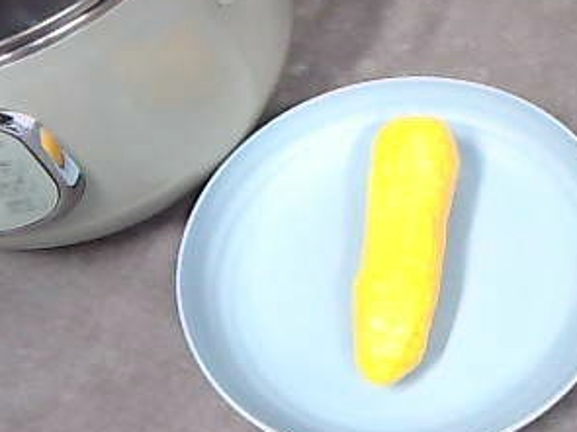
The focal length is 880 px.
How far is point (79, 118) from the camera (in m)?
0.36
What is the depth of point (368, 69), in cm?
47.6
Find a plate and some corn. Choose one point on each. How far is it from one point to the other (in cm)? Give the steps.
Plate: at (544, 255), depth ≈ 39.7 cm
Corn: at (403, 247), depth ≈ 37.5 cm
Offset in the image plane ≈ 6.5 cm
Depth offset = 39.7 − 37.5 = 2.2 cm
Distance = √(offset in the image plane² + depth offset²) = √(6.5² + 2.2²) = 6.9 cm
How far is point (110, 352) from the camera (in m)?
0.42
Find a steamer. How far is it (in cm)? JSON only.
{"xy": [75, 67], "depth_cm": 34.8}
